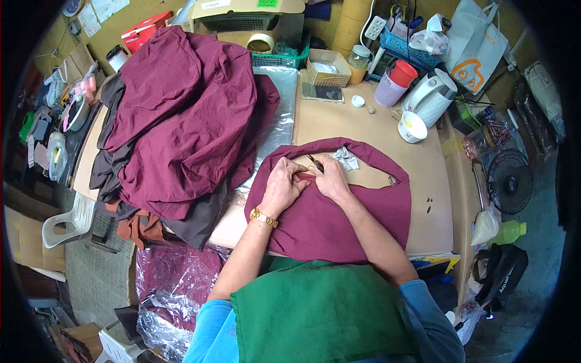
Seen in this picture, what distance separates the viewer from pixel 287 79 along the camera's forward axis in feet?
1.687

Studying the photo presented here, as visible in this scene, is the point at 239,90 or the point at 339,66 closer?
the point at 239,90

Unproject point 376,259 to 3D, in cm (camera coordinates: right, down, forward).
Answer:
(18.0, 15.2, 32.6)

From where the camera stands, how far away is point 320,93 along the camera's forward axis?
1.728ft

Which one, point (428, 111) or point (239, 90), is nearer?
point (239, 90)

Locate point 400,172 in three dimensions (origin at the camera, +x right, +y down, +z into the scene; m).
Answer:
(0.288, -0.031, 0.414)

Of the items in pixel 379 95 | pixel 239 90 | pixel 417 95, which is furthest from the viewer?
pixel 379 95

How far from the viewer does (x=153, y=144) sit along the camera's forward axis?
27.8 centimetres

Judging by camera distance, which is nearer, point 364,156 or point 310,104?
point 364,156

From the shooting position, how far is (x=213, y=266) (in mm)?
466

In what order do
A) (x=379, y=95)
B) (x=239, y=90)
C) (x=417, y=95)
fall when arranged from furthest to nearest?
1. (x=379, y=95)
2. (x=417, y=95)
3. (x=239, y=90)

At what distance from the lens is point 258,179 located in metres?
0.416

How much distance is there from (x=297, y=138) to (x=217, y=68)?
270 millimetres

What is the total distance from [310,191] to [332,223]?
0.088m

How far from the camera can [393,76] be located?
44.8 cm

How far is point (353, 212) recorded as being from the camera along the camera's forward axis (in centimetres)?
35.6

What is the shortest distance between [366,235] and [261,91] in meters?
0.390

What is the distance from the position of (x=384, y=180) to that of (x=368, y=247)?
20.3 centimetres

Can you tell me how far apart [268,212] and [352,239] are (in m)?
0.198

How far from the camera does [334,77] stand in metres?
0.494

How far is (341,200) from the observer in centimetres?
36.4

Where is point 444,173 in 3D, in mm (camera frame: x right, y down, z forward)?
(542, -39, 476)

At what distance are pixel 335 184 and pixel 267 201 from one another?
0.140 meters
